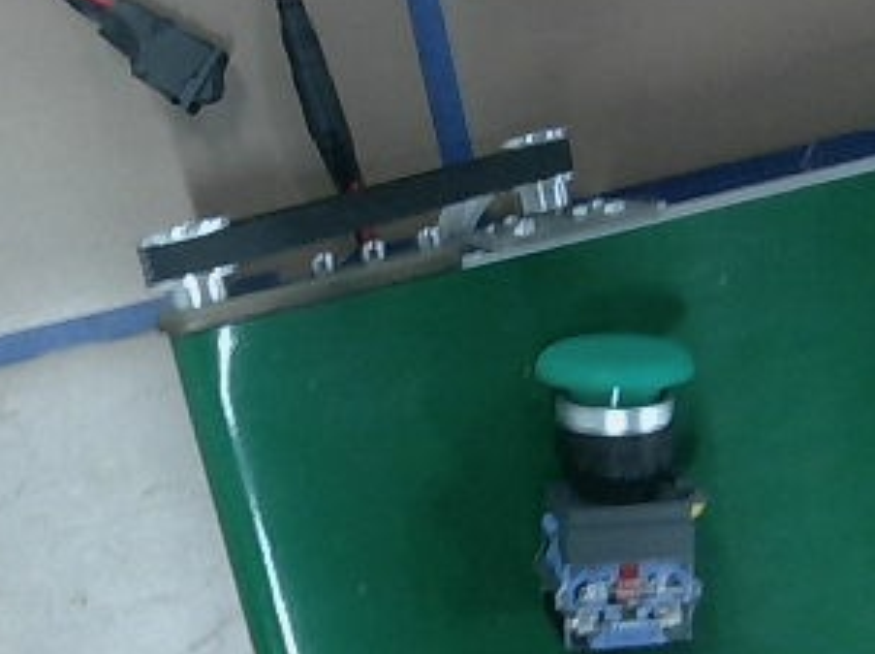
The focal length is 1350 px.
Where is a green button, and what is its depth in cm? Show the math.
Location: (600, 367)
Edges: (536, 370), (693, 370)
Size in pixels = 693 - 536 = 157 px
True size: about 4.0 cm
Depth = focal length * true size / size in pixels = 1350 * 4.0 / 157 = 34.4 cm
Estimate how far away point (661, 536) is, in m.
0.343
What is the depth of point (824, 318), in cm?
35.6
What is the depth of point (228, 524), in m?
0.363
